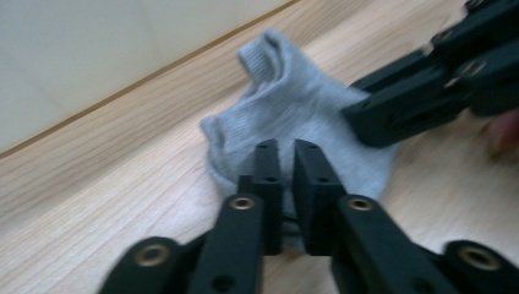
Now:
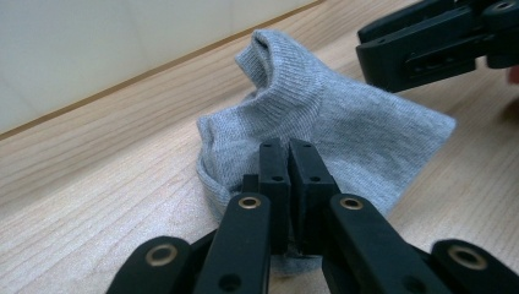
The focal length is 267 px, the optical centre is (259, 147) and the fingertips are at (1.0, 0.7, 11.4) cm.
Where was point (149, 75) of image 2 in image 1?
[164, 71]
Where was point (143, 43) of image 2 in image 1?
[157, 41]
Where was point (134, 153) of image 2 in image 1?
[157, 145]
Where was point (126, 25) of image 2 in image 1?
[142, 25]
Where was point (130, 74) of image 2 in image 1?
[146, 71]
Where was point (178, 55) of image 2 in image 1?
[189, 50]
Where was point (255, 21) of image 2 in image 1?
[258, 12]
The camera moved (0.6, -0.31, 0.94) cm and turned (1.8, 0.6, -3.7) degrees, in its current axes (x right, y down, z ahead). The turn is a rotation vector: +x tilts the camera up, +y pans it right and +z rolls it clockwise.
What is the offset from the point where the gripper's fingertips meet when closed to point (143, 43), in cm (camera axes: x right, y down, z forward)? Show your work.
In image 1: (157, 41)
Lens distortion: small
Without the rotation = (157, 41) rotated by (-1.8, -0.6, 3.7) degrees = (162, 44)
Parallax in x = 162 − 143 = 19 px
Pixels from centre = 162 − 259 = -97 px
Depth = (focal length × move right − pixels from centre × move ahead) ÷ parallax = (267 × 0.6 − (-97) × 0.94) ÷ 19 = (160.2 − (-91.18)) ÷ 19 = 251.38 ÷ 19 = 13.2 cm
Right of the camera = (x − centre x) × depth ÷ focal length = (143 − 259) × 13.2 ÷ 267 = -5.7 cm
Down from the camera = (y − centre y) × depth ÷ focal length = (43 − 147) × 13.2 ÷ 267 = -5.1 cm
Offset = (right, down, depth) − fingertips = (-5.7, -5.1, 13.2) − (1.0, 0.7, 11.4) = (-6.7, -5.8, 1.8) cm
Is that point where the fingertips would close? no
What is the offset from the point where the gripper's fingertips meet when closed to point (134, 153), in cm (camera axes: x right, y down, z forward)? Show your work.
In image 1: (157, 145)
Lens distortion: small
Without the rotation = (157, 145) rotated by (-1.8, -0.6, 3.7) degrees = (154, 147)
Parallax in x = 154 − 134 = 20 px
Pixels from centre = 154 − 259 = -105 px
Depth = (focal length × move right − pixels from centre × move ahead) ÷ parallax = (267 × 0.6 − (-105) × 0.94) ÷ 20 = (160.2 − (-98.7)) ÷ 20 = 258.9 ÷ 20 = 12.9 cm
Right of the camera = (x − centre x) × depth ÷ focal length = (134 − 259) × 12.9 ÷ 267 = -6.0 cm
Down from the camera = (y − centre y) × depth ÷ focal length = (153 − 147) × 12.9 ÷ 267 = 0.3 cm
Offset = (right, down, depth) − fingertips = (-6.0, 0.3, 12.9) − (1.0, 0.7, 11.4) = (-7.0, -0.4, 1.5) cm
Is that point where the fingertips would close? no
